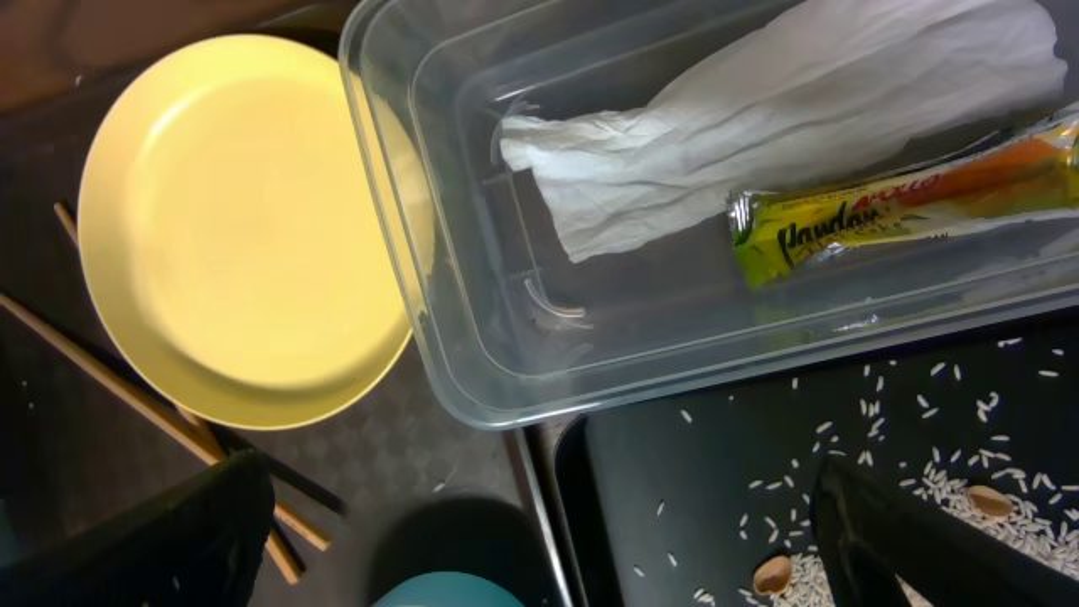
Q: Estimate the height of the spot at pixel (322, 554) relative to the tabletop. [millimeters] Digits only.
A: 0
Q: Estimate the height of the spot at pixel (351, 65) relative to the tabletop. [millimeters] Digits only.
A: 102
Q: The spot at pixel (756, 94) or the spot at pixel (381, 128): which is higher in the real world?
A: spot at pixel (381, 128)
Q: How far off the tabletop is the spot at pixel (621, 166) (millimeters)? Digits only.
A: 20
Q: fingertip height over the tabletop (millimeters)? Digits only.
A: 165
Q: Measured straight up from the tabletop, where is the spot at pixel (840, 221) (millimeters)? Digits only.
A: 27
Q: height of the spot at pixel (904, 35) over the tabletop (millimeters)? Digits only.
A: 23
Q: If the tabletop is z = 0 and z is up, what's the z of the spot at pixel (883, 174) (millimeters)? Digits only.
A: 19
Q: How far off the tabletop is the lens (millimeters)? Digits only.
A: 255
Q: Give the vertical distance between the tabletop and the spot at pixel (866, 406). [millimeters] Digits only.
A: 0
